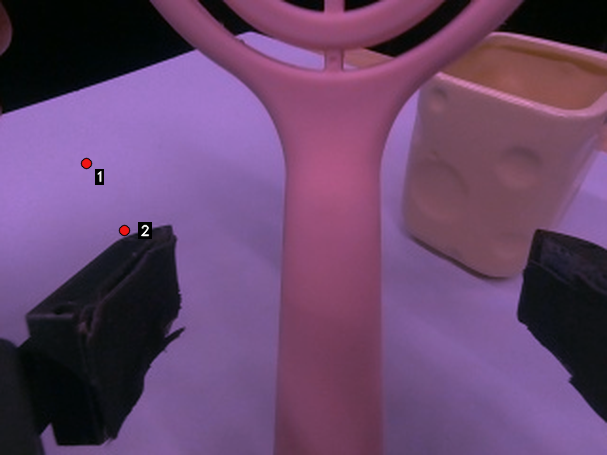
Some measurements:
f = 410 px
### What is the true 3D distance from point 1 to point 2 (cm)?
roughly 10.3 cm

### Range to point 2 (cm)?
I'd say 28.8 cm.

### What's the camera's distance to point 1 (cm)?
Roughly 35.0 cm from the viewpoint.

